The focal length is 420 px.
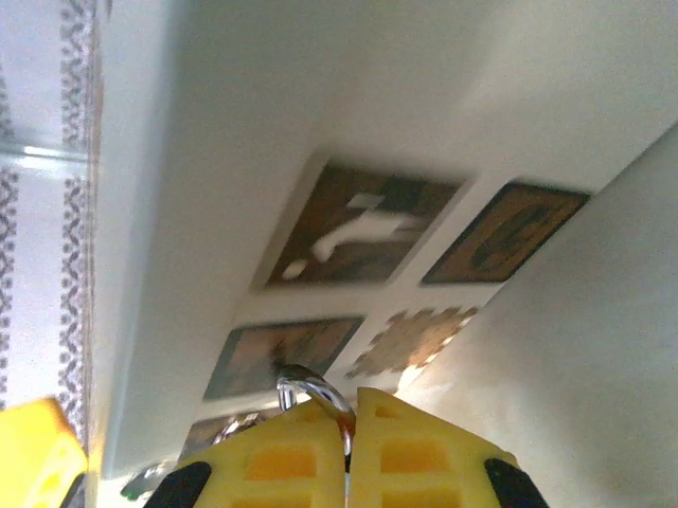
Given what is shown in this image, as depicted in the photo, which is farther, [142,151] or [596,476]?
[596,476]

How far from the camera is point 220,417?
3.58 inches

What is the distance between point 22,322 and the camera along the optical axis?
0.63 m

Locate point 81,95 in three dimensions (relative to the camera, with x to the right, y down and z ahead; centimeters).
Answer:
(-37.3, -23.6, 59.6)

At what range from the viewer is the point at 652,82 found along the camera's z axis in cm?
6.2

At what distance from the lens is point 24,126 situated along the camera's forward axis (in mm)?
641

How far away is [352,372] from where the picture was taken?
0.341ft

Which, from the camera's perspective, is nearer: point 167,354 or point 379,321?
point 167,354

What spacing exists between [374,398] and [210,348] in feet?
0.12

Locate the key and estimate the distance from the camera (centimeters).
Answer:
(309, 383), 8.3 centimeters

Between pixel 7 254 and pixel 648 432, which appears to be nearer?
pixel 648 432

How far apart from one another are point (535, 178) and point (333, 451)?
0.183ft

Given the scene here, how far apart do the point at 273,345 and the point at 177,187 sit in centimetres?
4.1

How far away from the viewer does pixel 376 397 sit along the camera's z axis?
0.285 ft

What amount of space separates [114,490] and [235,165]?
0.311ft

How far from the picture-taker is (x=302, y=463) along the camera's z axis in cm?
7.1

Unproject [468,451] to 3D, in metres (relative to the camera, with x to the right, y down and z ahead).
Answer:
(0.021, 0.031, 0.066)

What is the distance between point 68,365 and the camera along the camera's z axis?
64.4 centimetres
